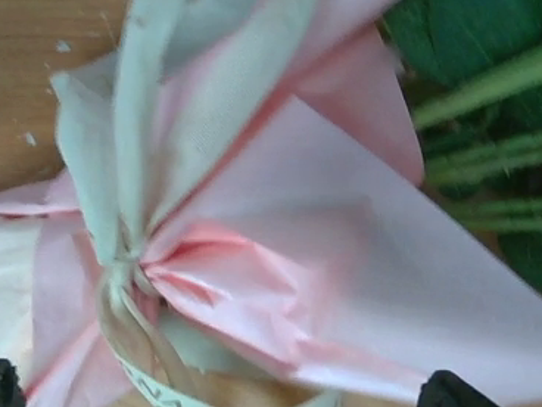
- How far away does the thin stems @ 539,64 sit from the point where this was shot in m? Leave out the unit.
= 0.178
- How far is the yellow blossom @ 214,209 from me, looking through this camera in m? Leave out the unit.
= No yellow blossom visible.
